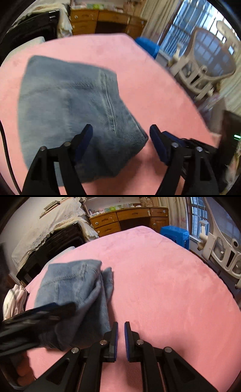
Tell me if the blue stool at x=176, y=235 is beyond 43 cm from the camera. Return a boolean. true
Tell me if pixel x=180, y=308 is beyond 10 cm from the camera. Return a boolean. true
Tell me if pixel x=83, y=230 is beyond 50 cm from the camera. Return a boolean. true
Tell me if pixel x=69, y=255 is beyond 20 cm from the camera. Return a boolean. true
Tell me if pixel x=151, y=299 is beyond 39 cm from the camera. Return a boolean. false
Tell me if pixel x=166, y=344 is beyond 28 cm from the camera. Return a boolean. false
